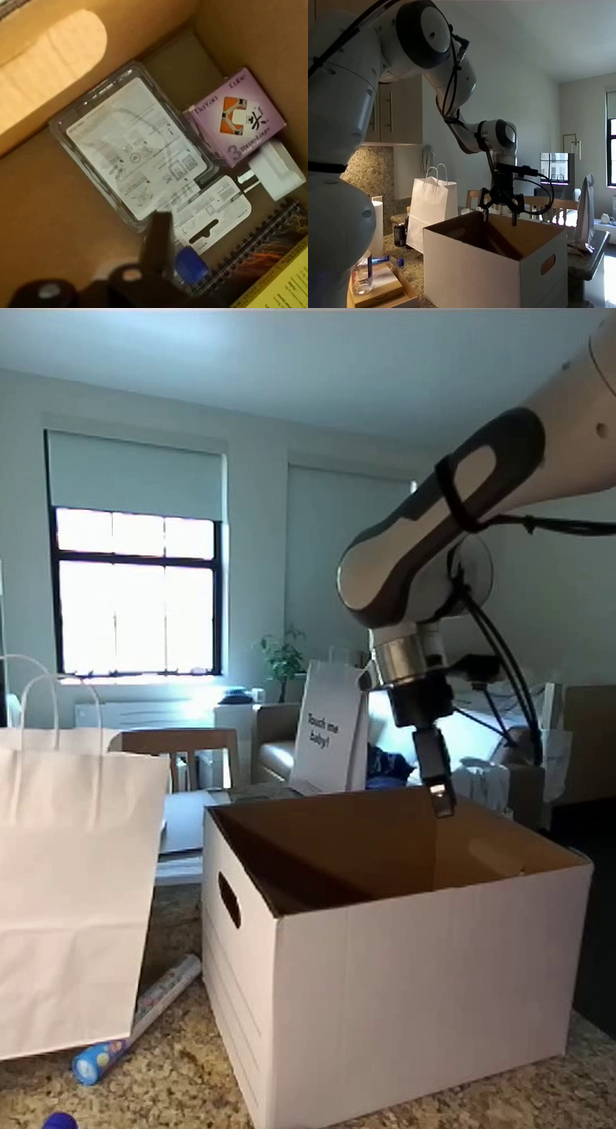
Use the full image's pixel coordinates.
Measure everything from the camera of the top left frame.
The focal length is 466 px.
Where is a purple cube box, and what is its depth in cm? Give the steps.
Position in the image: (238, 115)
Edges: (205, 141), (267, 94)
Size in pixels = √((267 − 205)² + (141 − 94)²) = 78 px
Actual size ≈ 6.5 cm
Depth = focal length × actual size ÷ size in pixels = 466 × 6.5 ÷ 78 = 38.8 cm
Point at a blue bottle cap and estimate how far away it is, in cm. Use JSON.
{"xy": [191, 266], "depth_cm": 39.5}
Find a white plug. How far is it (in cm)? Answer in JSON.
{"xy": [276, 170], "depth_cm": 40.3}
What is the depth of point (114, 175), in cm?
40.8
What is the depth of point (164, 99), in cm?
41.6
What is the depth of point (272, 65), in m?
0.354
